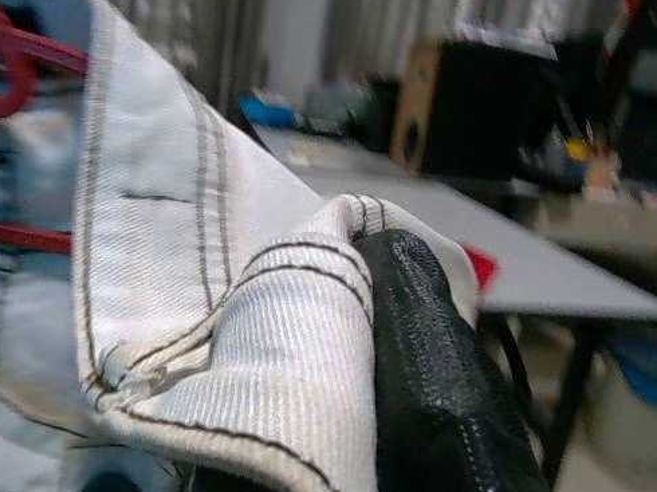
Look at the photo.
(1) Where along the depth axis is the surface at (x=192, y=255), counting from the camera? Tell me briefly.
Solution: Approximately 11.7 cm.
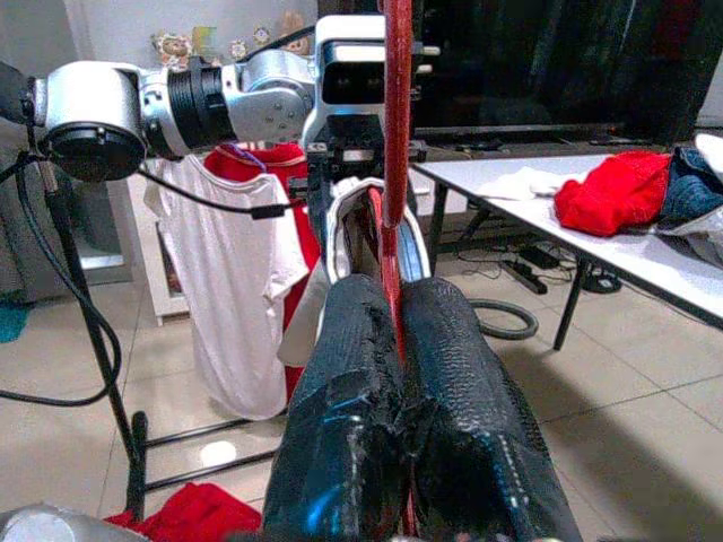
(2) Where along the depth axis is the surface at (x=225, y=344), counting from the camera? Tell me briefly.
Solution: Approximately 103.2 cm.
